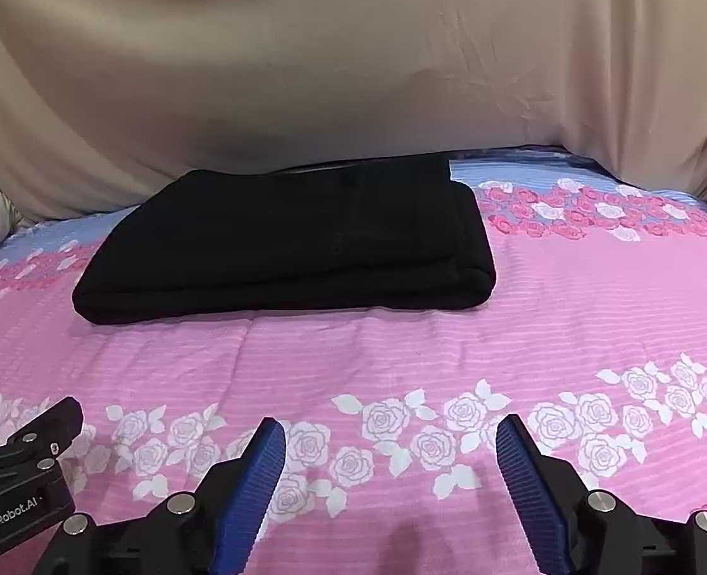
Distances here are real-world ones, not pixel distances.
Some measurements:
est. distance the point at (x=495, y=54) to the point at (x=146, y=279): 402 mm
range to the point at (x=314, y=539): 133 mm
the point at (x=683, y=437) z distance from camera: 140 mm
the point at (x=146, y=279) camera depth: 255 mm
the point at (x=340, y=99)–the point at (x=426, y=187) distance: 180 mm
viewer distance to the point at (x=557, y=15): 315 mm
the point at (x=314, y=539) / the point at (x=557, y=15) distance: 509 mm
